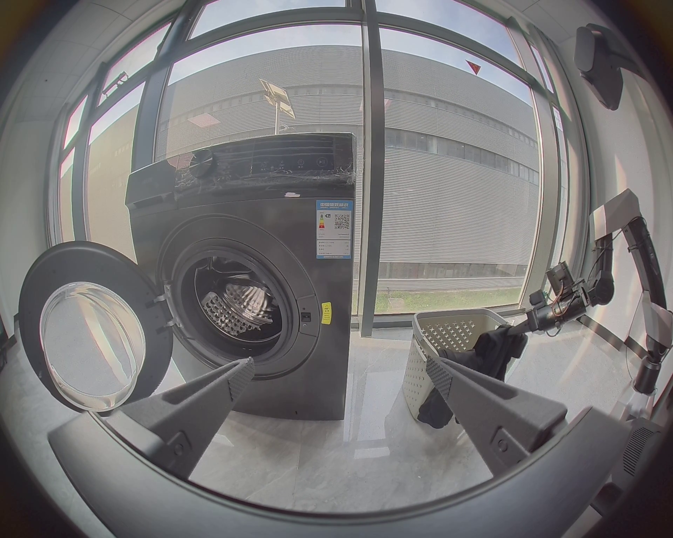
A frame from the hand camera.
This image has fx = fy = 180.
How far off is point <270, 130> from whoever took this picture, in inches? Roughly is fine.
32
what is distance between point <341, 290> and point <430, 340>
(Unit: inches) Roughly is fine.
20
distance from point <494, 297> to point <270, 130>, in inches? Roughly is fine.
76
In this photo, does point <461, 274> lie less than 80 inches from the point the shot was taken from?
Yes
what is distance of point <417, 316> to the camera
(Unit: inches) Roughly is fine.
24
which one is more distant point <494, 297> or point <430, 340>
point <494, 297>
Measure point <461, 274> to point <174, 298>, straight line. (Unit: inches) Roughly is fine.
58
